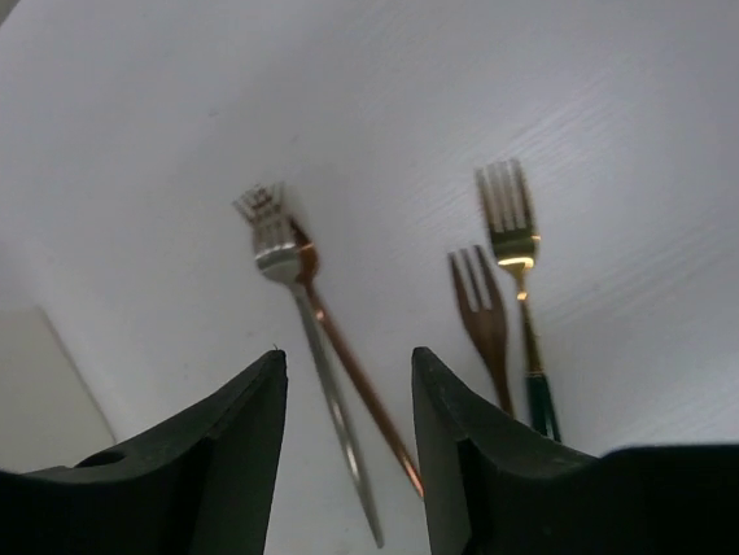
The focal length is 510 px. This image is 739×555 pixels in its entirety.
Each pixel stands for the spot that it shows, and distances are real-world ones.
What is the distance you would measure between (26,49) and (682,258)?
0.44m

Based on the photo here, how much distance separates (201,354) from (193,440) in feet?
0.87

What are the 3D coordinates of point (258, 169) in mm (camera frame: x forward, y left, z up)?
(309, 67, 65)

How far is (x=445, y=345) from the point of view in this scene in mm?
278

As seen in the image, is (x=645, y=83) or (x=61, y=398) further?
(x=61, y=398)

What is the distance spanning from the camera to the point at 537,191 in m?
0.26

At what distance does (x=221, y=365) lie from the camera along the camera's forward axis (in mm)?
328

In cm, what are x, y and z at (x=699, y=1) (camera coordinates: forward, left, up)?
(23.0, -14.7, 12.2)

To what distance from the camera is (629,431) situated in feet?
0.82

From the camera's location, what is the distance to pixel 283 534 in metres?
0.32

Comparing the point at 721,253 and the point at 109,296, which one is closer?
the point at 721,253

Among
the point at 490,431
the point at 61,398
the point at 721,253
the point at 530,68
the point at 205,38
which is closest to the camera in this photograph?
the point at 490,431

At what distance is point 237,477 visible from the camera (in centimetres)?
8.7

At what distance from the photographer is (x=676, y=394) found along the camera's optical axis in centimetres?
24.2

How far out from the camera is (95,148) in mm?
350

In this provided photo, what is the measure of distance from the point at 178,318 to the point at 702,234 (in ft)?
0.99

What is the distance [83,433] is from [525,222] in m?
0.32

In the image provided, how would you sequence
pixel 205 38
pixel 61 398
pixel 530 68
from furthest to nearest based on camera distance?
1. pixel 61 398
2. pixel 205 38
3. pixel 530 68

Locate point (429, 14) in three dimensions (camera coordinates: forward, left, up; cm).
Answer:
(27.0, -3.1, 13.7)

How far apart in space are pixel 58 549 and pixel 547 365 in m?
0.25

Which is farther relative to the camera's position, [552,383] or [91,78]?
[91,78]

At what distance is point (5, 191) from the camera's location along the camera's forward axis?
0.38 metres

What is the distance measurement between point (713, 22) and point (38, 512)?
0.29m
